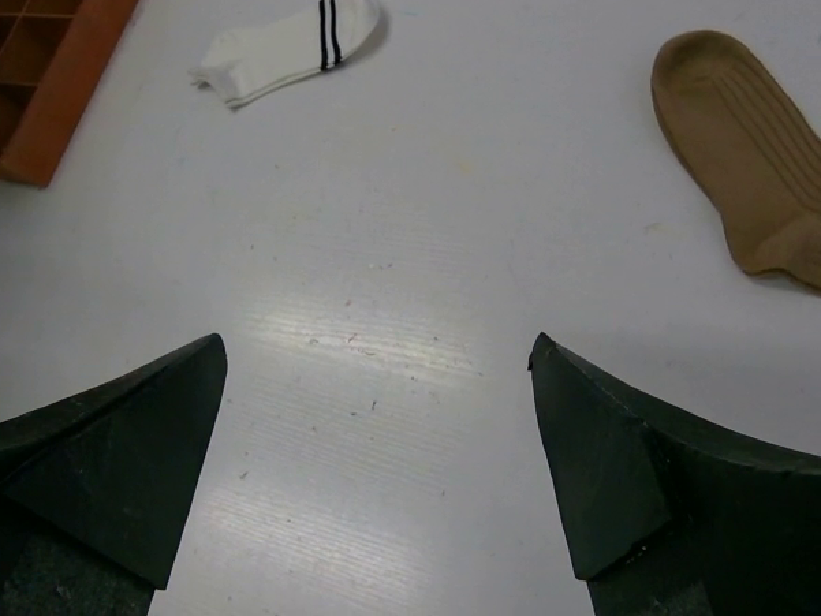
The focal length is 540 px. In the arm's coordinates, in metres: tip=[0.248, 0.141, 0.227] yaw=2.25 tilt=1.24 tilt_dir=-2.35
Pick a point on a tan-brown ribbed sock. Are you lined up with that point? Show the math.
Tan-brown ribbed sock: at (736, 131)
Spot straight below the gripper: (495, 424)
Offset right in the picture: about 0.171 m
Offset up in the picture: about 0.181 m
Picture right, in the arm's axes = (cos(yaw), sin(yaw)) = (cos(2.25), sin(2.25)) = (-0.628, 0.778)
Picture up, in the arm's axes = (-sin(yaw), cos(yaw)) = (-0.778, -0.628)
Move = offset right * picture right + offset up * picture up = 0.171 * (-0.628, 0.778) + 0.181 * (-0.778, -0.628) = (-0.248, 0.019) m
Target = tip + move = (0.248, 0.141) + (-0.248, 0.019) = (0.000, 0.160) m
Length of the move = sqrt((-0.248)^2 + 0.019^2) = 0.249 m
Lined up (within 0.02 m)? 0.249 >= 0.02, so no
